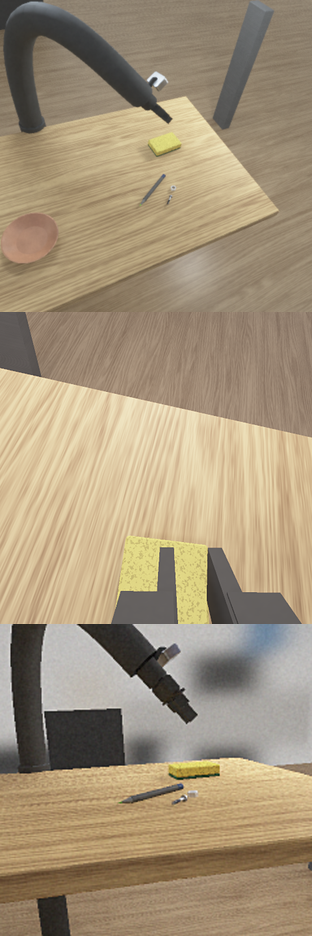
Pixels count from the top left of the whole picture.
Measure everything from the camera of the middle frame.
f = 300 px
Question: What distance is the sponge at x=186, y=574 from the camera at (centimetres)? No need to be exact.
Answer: 23

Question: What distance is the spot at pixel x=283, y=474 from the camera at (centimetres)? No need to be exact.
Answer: 33

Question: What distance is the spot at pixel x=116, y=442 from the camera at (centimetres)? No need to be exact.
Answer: 32

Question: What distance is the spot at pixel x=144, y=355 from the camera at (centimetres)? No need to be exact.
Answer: 164

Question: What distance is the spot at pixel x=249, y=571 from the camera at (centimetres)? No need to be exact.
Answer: 26

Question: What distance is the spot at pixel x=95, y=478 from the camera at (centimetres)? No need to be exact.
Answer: 30

